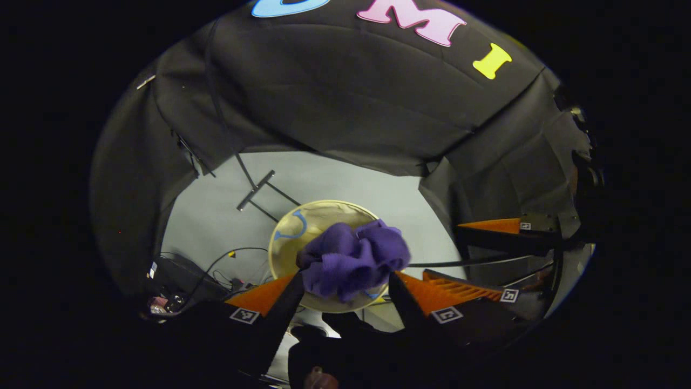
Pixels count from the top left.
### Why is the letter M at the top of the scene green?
The letter M is actually pink, not green.

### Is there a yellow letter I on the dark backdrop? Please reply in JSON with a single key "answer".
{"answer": "yes"}

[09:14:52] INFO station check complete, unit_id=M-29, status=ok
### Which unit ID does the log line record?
The log line records the unit ID M-29.

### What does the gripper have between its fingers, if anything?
It seems to be holding a bunched-up piece of purple fabric.

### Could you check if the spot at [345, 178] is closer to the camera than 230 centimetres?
Yes.

